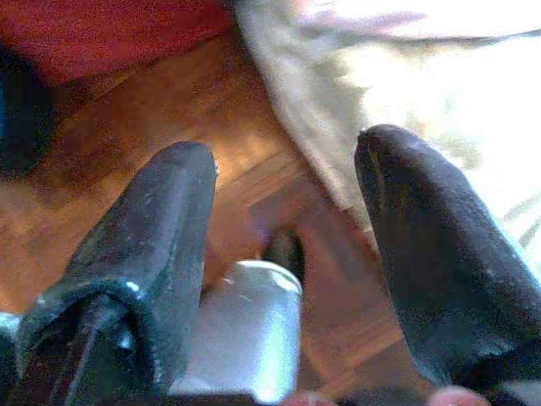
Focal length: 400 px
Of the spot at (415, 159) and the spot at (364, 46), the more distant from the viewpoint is the spot at (364, 46).
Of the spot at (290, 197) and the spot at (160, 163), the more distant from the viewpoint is the spot at (290, 197).
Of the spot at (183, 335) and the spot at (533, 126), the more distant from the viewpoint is the spot at (533, 126).
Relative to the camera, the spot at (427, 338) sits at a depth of 68 millimeters.
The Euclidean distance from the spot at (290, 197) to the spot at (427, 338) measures 587 millimeters.
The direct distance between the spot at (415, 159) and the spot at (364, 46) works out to 212 millimeters.
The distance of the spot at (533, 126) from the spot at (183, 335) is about 249 millimeters.
